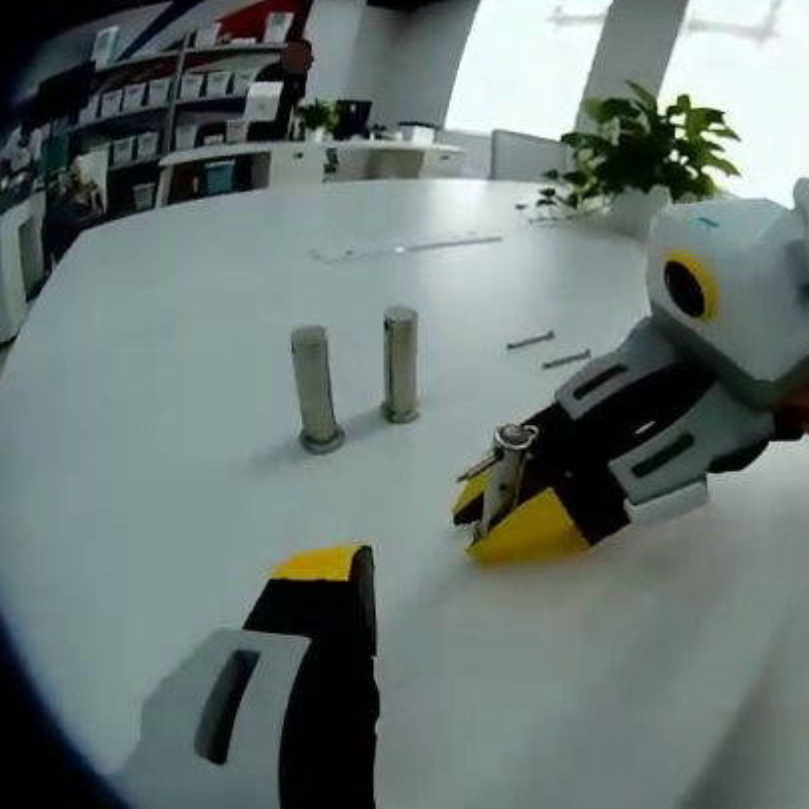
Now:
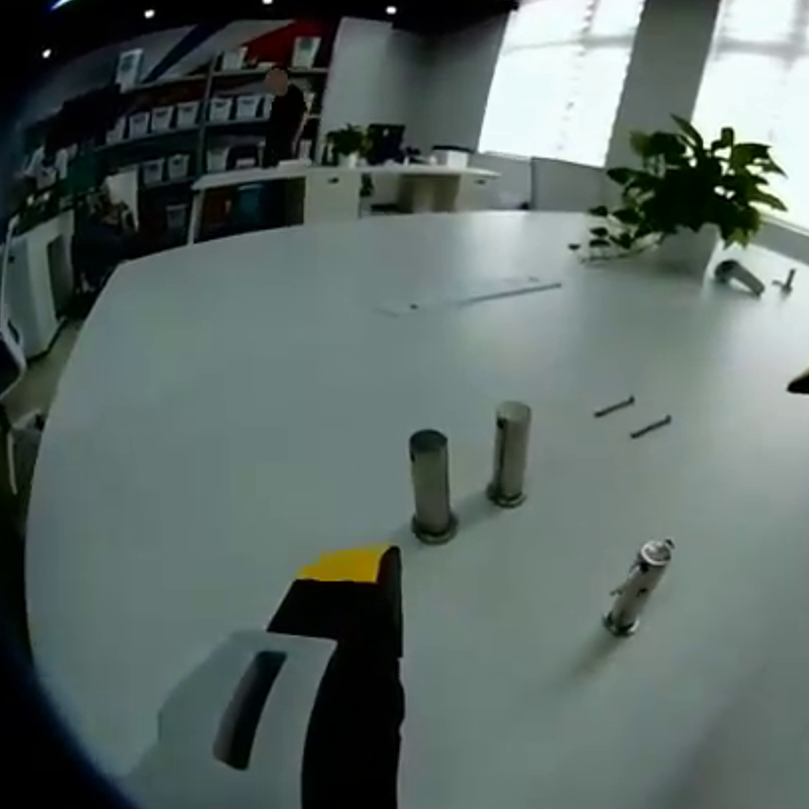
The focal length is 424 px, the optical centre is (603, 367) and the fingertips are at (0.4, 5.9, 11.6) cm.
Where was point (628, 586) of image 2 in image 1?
[479, 472]
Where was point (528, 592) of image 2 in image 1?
[401, 501]
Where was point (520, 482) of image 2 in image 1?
[411, 396]
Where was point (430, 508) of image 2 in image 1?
[314, 415]
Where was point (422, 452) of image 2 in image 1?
[301, 351]
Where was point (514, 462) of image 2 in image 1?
[404, 373]
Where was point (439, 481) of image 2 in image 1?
[321, 385]
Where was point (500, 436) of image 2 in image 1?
[387, 342]
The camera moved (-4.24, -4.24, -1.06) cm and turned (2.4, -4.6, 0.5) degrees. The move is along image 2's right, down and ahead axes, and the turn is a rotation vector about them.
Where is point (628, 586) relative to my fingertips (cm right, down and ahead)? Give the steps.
Same point in image 1: (479, 472)
Lens distortion: too large to triangulate
Estimated depth ≈ 16.7 cm
Right of the camera ≈ 1.1 cm
Down from the camera ≈ 9.6 cm
From the fingertips = (right, down, depth) - fingertips = (1.1, 9.6, 16.7) - (0.4, 5.9, 11.6) = (0.7, 3.7, 5.1) cm
Between the fingers? no
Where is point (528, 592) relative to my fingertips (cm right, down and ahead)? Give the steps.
Same point in image 1: (401, 501)
Lens distortion: too large to triangulate
Estimated depth ≈ 19.7 cm
Right of the camera ≈ -4.0 cm
Down from the camera ≈ 11.8 cm
From the fingertips = (right, down, depth) - fingertips = (-4.0, 11.8, 19.7) - (0.4, 5.9, 11.6) = (-4.4, 5.9, 8.1) cm
Between the fingers? no
